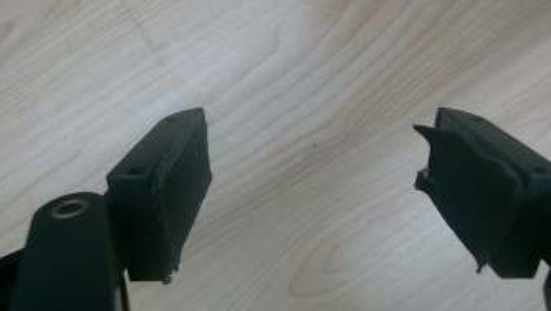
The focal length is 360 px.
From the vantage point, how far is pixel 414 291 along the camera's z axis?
0.183 m

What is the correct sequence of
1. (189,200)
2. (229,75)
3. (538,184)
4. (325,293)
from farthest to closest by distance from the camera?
1. (229,75)
2. (325,293)
3. (189,200)
4. (538,184)

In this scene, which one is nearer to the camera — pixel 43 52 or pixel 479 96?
pixel 479 96

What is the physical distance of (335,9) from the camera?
0.208 m

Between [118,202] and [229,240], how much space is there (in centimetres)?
12.5

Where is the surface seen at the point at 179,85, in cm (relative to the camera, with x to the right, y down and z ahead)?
(-5.5, -4.1, 21.0)

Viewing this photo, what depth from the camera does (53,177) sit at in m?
0.208

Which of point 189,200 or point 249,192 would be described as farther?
point 249,192

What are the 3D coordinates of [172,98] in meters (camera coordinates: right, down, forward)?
(-0.059, -0.033, 0.209)

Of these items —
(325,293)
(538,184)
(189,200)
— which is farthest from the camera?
(325,293)

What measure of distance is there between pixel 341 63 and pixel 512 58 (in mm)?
98

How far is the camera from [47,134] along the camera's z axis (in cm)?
21.2

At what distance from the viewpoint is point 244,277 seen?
7.55 inches

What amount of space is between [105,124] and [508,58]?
0.770 feet

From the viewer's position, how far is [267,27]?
210mm

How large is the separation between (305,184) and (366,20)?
10.3 centimetres

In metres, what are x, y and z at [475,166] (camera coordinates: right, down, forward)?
(0.048, 0.003, 0.083)

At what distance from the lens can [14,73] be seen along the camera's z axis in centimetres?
22.0

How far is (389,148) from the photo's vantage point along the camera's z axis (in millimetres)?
194

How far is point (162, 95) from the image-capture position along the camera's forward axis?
21.0cm

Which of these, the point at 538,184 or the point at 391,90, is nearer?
the point at 538,184

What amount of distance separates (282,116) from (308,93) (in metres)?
0.020

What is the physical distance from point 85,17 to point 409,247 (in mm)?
231
